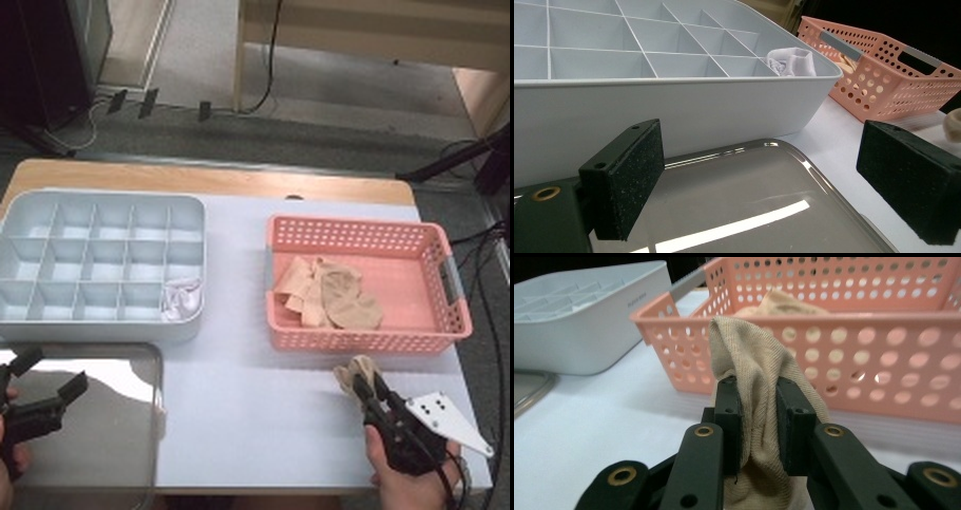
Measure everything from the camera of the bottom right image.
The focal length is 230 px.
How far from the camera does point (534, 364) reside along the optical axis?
29.5 cm

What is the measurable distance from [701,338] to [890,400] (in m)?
0.14

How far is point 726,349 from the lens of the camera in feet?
0.35

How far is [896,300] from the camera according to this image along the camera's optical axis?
28.4cm

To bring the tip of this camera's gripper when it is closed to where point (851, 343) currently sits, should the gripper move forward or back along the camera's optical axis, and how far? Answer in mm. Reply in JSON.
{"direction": "forward", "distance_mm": 26}

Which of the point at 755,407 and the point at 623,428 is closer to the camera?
the point at 755,407

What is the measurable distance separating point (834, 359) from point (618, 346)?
10.52 inches

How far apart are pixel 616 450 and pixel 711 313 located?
0.20 metres

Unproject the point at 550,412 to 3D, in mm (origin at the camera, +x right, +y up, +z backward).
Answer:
(-198, -31, -241)

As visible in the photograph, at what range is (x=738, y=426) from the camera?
0.256ft

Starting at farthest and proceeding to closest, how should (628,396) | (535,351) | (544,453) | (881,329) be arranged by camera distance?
(535,351) → (628,396) → (544,453) → (881,329)

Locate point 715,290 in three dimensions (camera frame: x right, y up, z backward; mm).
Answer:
(-29, 127, -311)

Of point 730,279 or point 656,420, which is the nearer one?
point 656,420

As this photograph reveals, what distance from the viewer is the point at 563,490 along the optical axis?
0.17 m

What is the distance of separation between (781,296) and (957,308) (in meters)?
0.18

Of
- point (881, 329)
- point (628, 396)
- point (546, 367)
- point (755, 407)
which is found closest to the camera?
point (755, 407)

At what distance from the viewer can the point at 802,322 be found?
13.9cm

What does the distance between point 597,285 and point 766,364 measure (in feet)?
1.64

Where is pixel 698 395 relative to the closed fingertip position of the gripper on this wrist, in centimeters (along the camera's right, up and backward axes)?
(-4.6, -0.5, -11.1)

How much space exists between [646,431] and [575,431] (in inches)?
2.89

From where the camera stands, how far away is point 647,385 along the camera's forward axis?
9.90 inches

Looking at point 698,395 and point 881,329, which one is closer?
point 881,329

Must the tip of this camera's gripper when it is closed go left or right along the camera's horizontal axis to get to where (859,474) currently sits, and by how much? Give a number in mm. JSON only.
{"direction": "right", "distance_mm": 20}

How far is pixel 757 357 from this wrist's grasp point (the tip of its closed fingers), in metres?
0.02

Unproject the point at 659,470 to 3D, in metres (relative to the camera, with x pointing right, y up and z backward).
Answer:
(-0.023, -0.026, -0.067)

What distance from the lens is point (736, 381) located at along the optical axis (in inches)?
4.22

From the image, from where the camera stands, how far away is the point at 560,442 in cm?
20.5
